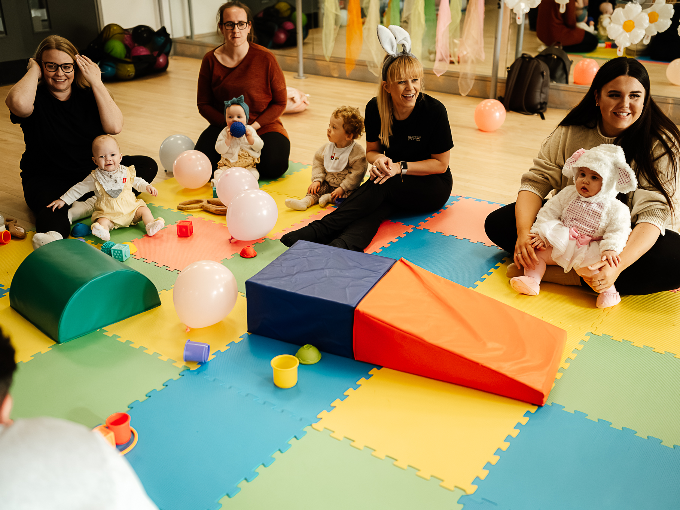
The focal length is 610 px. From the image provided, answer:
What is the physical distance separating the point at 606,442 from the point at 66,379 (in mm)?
1874

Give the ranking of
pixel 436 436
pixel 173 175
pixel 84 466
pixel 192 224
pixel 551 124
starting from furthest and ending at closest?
pixel 551 124 > pixel 173 175 > pixel 192 224 > pixel 436 436 > pixel 84 466

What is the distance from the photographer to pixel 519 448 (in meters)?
1.91

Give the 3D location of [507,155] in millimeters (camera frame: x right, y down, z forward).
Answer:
(1278, -762, 4635)

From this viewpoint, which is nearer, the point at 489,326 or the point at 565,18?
the point at 489,326

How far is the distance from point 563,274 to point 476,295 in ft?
2.11

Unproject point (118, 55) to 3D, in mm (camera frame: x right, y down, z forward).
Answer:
(-2553, -2294, 6941)

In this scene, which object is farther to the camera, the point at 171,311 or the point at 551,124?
the point at 551,124

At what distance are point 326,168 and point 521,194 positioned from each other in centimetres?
125

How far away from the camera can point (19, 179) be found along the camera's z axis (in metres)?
4.14

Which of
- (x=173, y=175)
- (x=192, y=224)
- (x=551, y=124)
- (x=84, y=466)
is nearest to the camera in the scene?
(x=84, y=466)

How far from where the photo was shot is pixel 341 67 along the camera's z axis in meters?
7.04

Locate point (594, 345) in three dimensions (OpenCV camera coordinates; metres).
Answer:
(1.02, 0.36, 2.43)

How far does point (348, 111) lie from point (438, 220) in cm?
83

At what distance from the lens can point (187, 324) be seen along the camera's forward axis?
8.15ft

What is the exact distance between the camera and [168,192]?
3992 millimetres

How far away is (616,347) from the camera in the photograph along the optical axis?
2.41 metres

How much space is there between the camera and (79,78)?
11.1 ft

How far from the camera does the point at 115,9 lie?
24.8 feet

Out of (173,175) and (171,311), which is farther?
(173,175)

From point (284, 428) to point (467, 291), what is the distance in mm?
924

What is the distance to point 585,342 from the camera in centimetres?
245

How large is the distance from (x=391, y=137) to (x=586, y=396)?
177cm
